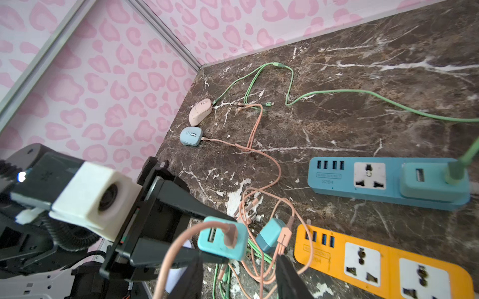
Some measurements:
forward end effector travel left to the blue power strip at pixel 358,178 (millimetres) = 130
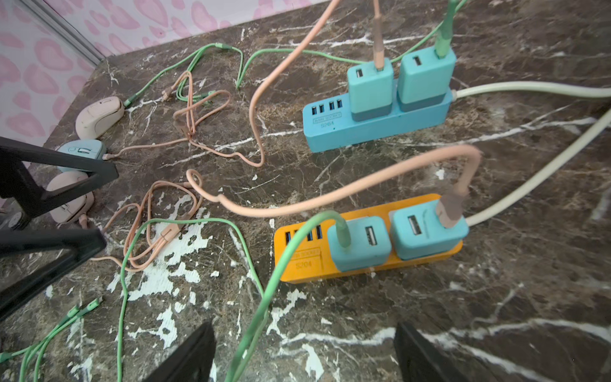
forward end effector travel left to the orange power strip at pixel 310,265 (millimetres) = 83
